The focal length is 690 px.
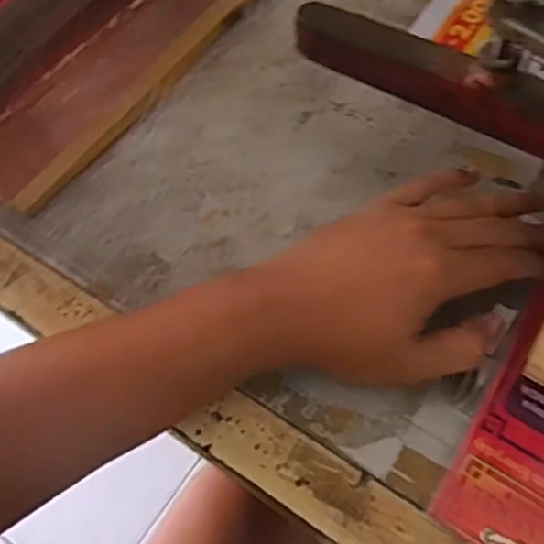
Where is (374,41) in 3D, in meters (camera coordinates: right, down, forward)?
(0.061, -0.138, 0.395)

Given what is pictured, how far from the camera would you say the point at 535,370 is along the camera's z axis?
13.41 inches

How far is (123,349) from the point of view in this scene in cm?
36.1

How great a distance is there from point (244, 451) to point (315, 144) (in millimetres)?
206

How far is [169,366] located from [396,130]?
22.6 cm

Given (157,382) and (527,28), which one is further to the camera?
(157,382)

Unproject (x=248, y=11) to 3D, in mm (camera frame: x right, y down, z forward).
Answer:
(-19, -206, 523)

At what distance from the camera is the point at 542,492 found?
0.343 metres

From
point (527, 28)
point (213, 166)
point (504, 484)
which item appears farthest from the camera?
point (213, 166)

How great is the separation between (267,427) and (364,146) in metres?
0.197

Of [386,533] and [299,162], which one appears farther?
[299,162]

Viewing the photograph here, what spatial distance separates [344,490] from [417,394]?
0.062 meters

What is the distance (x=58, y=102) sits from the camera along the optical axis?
49.0 cm

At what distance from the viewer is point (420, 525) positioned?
34.6 centimetres

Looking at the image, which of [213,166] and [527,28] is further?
[213,166]

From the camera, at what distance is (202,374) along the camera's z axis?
365 mm

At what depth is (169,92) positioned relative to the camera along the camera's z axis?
49.3 centimetres

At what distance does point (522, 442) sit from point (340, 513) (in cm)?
9.8

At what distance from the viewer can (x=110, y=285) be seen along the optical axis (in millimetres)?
420

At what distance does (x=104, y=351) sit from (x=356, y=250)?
13.8cm

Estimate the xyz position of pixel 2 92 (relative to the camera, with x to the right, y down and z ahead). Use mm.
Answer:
(-194, -130, 491)

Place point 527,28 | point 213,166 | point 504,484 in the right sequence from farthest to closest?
point 213,166 > point 504,484 > point 527,28

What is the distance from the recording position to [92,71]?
49.9cm
